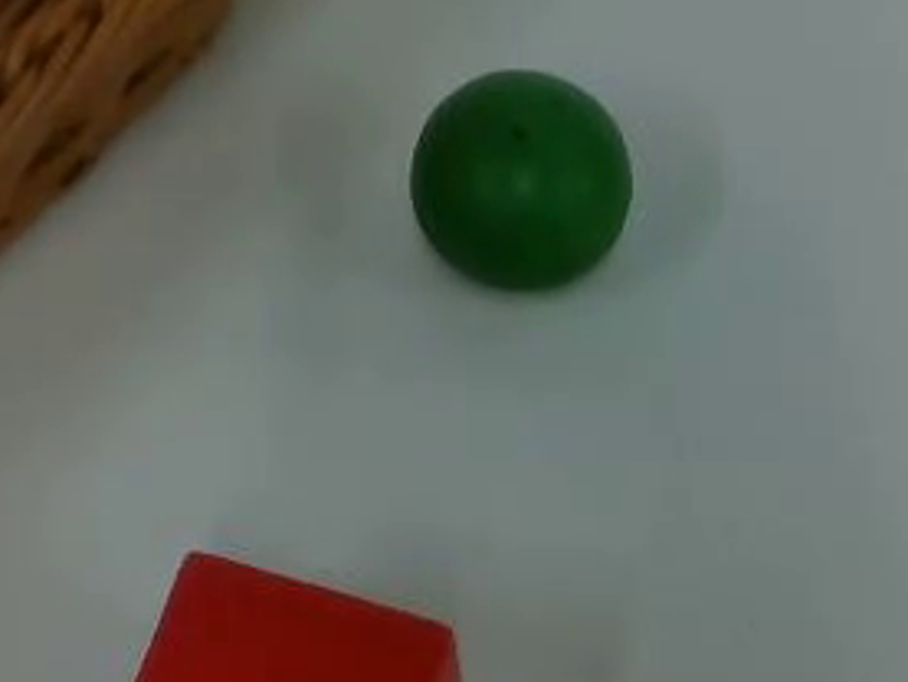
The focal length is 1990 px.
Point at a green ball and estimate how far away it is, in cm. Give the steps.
Position in the image: (522, 178)
Opposite edges: (411, 181), (631, 181)
Apparent size = 631 - 411 = 220 px
Actual size ≈ 4.4 cm
Depth = focal length · actual size / apparent size = 1990 · 4.4 / 220 = 39.8 cm
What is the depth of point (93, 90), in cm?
39.8
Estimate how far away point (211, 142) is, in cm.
43.6
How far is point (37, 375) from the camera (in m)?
0.416
